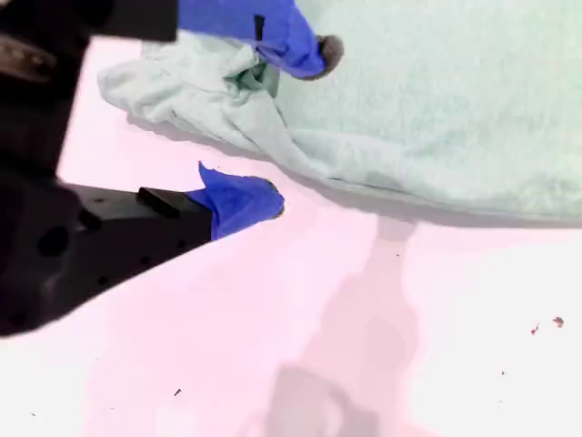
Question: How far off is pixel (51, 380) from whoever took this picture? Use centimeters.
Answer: 26 centimeters.

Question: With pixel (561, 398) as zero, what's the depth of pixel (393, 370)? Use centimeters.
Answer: 3 centimeters.

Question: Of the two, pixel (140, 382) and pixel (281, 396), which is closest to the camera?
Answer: Pixel (281, 396).

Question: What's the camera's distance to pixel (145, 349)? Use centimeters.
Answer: 21 centimeters.

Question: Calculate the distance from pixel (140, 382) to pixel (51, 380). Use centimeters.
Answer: 10 centimeters.

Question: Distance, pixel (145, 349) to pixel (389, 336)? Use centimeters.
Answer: 15 centimeters.

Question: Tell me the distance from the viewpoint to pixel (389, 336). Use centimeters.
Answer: 14 centimeters.

